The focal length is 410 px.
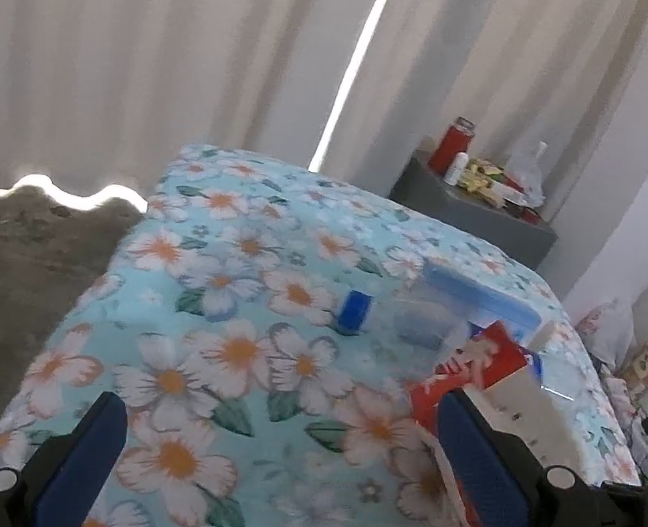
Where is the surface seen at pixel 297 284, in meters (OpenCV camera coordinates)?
(-0.023, 0.018, 0.359)

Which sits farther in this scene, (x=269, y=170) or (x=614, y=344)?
(x=614, y=344)

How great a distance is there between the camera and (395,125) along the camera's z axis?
1.184 metres

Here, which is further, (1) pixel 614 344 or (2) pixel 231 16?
(1) pixel 614 344

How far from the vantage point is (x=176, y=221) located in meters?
0.368

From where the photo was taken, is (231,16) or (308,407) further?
(231,16)

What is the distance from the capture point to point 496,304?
13.69 inches

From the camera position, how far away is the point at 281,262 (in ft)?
1.232

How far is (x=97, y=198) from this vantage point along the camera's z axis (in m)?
1.163

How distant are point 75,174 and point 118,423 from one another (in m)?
1.279

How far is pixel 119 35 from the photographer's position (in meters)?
0.888

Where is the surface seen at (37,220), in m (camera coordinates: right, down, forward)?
(-0.830, -0.139, 0.984)

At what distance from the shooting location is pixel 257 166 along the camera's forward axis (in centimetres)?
53.5

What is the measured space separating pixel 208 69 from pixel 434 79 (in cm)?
63.7

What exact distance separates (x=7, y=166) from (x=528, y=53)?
70.46 inches

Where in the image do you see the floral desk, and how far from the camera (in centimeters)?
(214, 395), 23.7 centimeters

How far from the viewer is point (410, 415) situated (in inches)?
11.32

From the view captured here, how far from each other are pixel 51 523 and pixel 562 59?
65.91 inches
